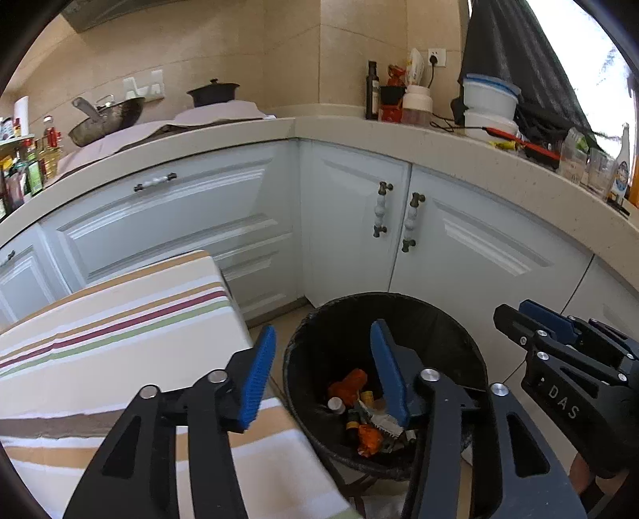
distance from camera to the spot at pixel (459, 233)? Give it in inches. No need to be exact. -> 14
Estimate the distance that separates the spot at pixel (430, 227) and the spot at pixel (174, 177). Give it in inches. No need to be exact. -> 23
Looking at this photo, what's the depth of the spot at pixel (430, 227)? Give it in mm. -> 407
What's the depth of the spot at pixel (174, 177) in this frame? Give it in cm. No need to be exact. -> 49
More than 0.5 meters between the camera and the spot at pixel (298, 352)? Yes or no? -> No
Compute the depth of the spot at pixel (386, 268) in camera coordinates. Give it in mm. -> 541
